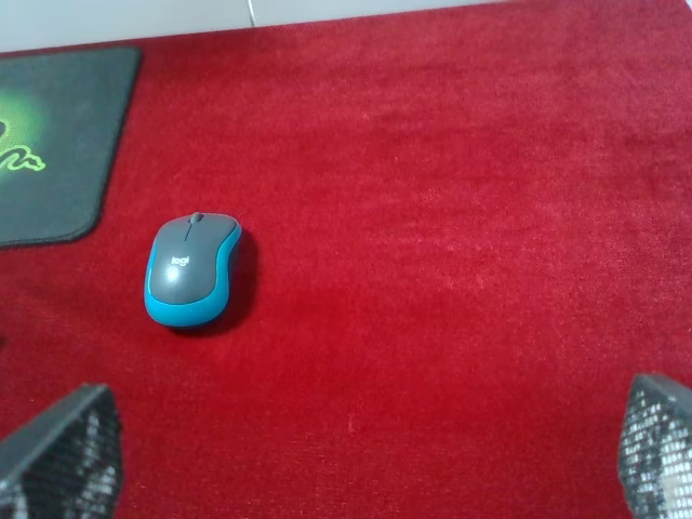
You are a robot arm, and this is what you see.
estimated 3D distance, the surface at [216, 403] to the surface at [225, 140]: 24.2 cm.
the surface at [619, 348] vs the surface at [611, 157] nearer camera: The surface at [619, 348].
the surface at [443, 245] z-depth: 45.2 cm.
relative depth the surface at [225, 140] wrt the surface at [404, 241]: 8.8 cm.
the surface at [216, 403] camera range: 39.5 cm.
